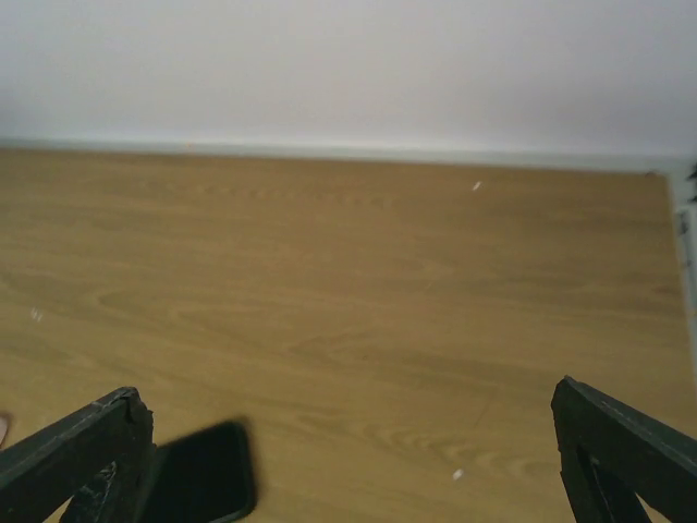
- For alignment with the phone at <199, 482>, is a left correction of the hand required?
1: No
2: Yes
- 2
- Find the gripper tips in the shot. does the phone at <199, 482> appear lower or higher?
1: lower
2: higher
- 1
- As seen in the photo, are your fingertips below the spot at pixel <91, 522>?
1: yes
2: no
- 2
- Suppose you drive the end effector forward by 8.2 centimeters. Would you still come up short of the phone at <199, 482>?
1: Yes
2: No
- 1
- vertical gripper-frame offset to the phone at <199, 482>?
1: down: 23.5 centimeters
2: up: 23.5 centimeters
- 1
